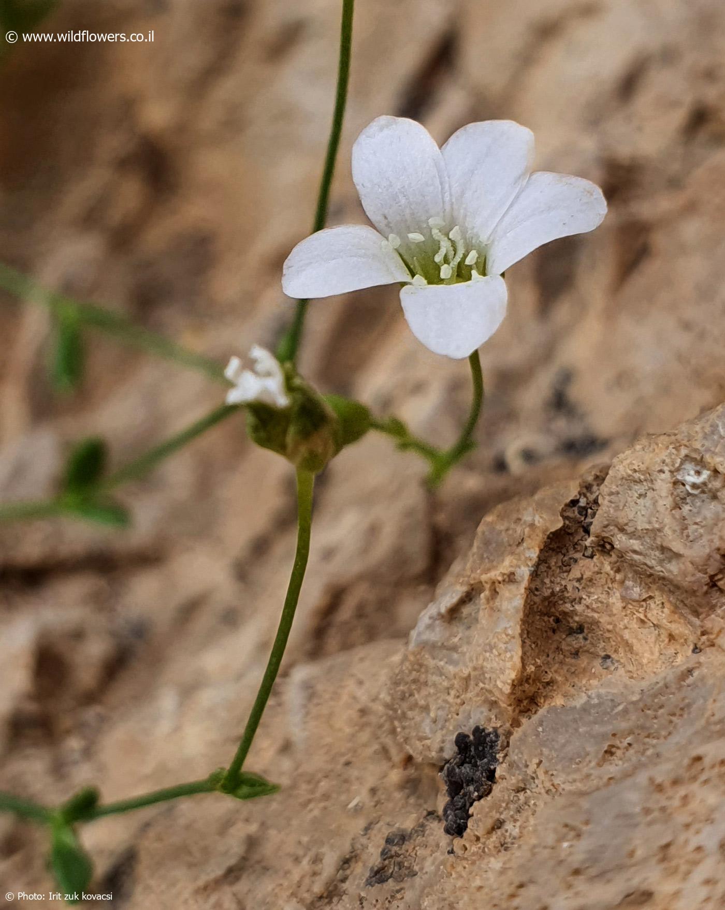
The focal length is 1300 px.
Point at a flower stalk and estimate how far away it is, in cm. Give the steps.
Location: (280, 630)
Opposite edges: (231, 791), (313, 474)
Apparent span = √((313 − 231)² + (791 − 474)²) = 327 px
Physical span ≈ 1.0 cm
Distance = focal length × physical span ÷ apparent span = 1300 × 1.0 ÷ 327 = 4.0 cm
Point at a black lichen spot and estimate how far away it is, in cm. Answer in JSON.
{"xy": [469, 776], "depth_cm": 3.7}
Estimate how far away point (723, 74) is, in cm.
5.3
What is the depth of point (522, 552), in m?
0.038
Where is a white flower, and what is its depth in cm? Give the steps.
Location: (444, 225)
Opposite edges: (283, 283), (589, 182)
Apparent span = √((589 − 283)² + (283 − 182)²) = 322 px
Physical span ≈ 1.0 cm
Distance = focal length × physical span ÷ apparent span = 1300 × 1.0 ÷ 322 = 4.0 cm
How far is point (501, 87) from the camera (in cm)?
6.3
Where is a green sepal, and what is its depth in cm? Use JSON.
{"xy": [310, 428], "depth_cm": 3.9}
